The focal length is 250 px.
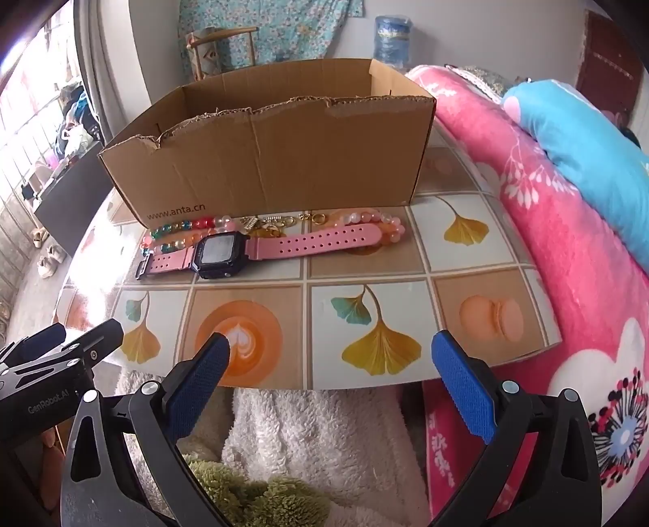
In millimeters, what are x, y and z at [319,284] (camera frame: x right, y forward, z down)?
(-7, 165, 10)

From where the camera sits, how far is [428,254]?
175mm

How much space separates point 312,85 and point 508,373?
0.370 metres

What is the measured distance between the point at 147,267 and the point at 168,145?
0.325 feet

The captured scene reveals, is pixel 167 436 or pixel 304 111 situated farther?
pixel 304 111

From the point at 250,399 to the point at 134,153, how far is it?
0.634ft

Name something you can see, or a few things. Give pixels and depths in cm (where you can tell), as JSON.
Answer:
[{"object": "pink floral quilt", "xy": [548, 243]}, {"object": "pale orange bead bracelet", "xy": [377, 223]}, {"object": "watch", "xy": [260, 247], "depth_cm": 17.5}]

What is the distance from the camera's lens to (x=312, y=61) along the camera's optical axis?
0.789 ft

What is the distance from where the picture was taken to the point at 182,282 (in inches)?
6.66

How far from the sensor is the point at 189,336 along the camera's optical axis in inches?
5.74

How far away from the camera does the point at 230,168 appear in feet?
0.528

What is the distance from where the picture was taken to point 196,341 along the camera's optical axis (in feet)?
0.473

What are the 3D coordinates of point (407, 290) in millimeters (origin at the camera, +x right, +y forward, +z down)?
(51, 161, 14)

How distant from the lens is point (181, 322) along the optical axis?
15.1 centimetres

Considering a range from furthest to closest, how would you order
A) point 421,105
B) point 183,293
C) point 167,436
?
point 183,293, point 421,105, point 167,436

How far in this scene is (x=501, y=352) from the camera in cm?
12.9

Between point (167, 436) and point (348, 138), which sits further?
point (348, 138)

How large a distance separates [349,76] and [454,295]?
0.957 feet
